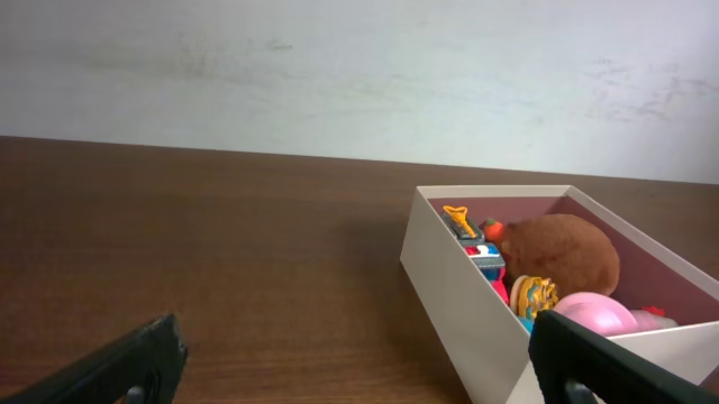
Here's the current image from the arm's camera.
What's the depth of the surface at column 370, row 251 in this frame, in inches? 16.2 in
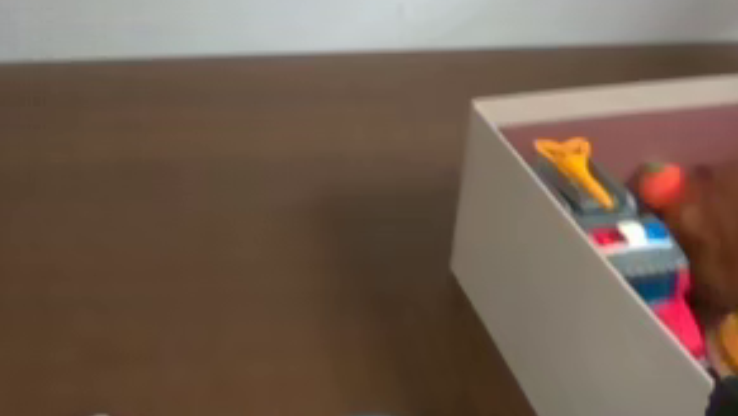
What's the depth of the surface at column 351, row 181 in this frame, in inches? 18.7 in
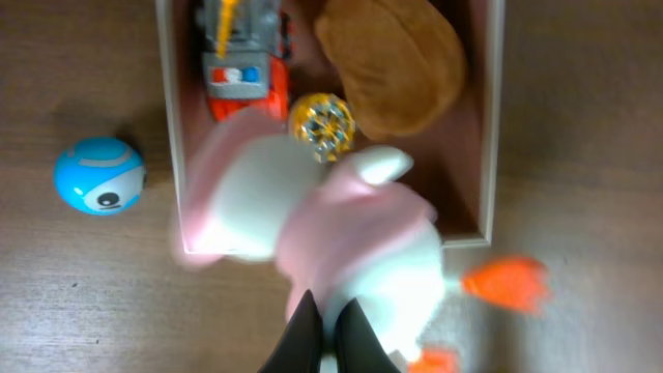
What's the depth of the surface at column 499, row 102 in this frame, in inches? 11.4 in
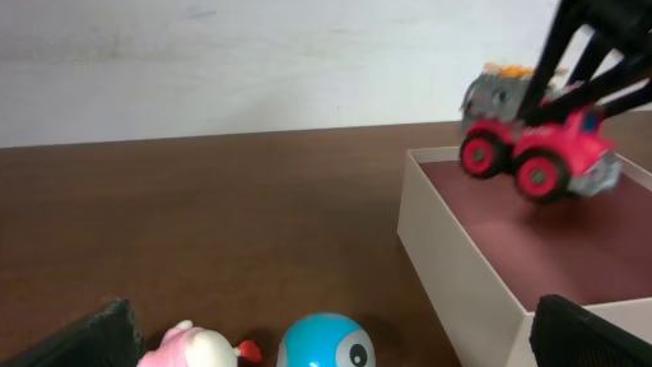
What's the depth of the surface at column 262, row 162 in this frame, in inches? 21.3 in
